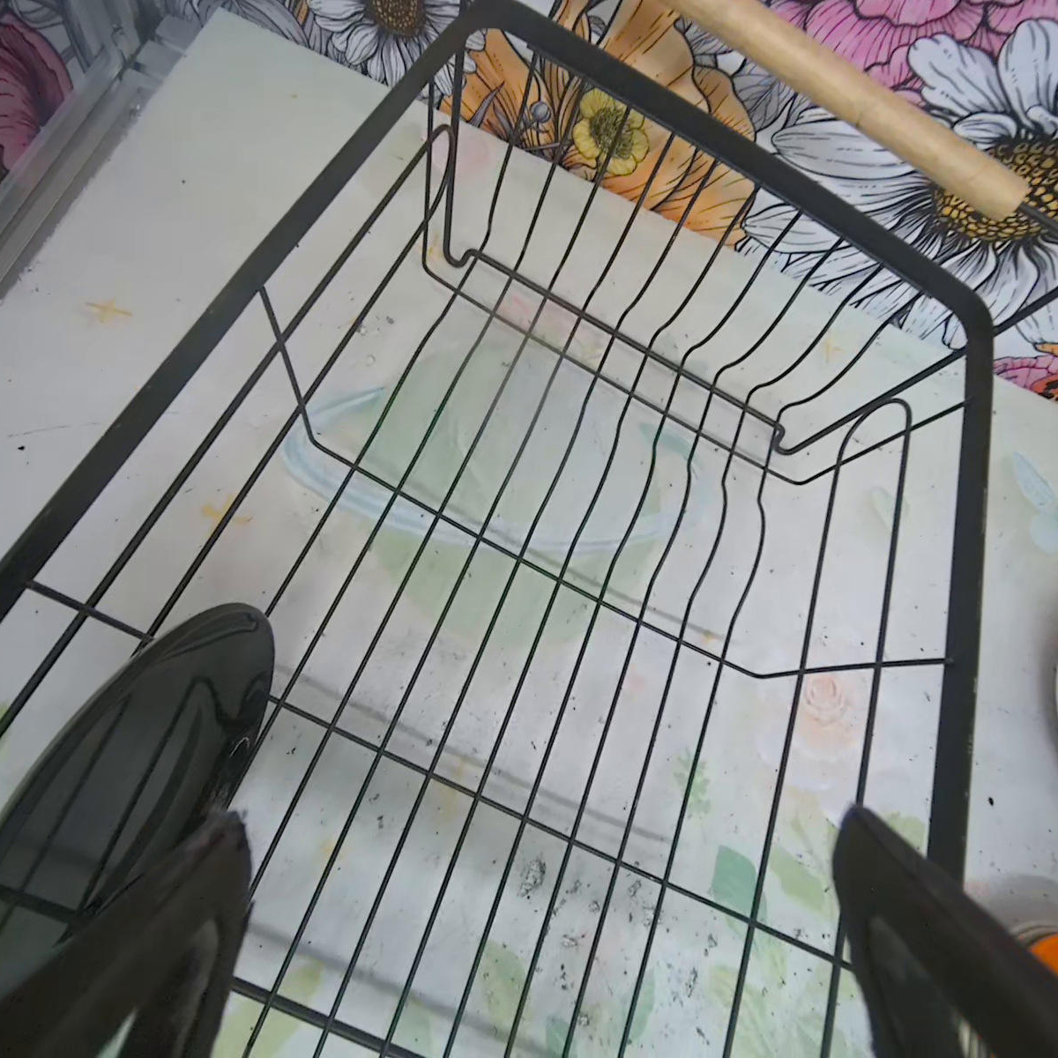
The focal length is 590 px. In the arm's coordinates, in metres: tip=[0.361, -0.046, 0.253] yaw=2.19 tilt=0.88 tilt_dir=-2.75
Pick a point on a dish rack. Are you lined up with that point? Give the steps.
Dish rack: pixel (576, 460)
Spot straight below the gripper: (417, 793)
Gap right in the picture ≈ 0.088 m
Gap up in the picture ≈ 0.184 m
Picture right, in the arm's axes = (cos(yaw), sin(yaw)) = (cos(2.19), sin(2.19)) = (-0.580, 0.814)
Picture up, in the arm's axes = (-sin(yaw), cos(yaw)) = (-0.814, -0.580)
Move = gap right * picture right + gap up * picture up = 0.088 * (-0.580, 0.814) + 0.184 * (-0.814, -0.580) = (-0.201, -0.035) m
New position = tip + move = (0.361, -0.046) + (-0.201, -0.035) = (0.160, -0.081) m
Distance to move = sqrt((-0.201)^2 + (-0.035)^2) = 0.204 m
Lined up (within 0.02 m)? 0.204 >= 0.02, so no
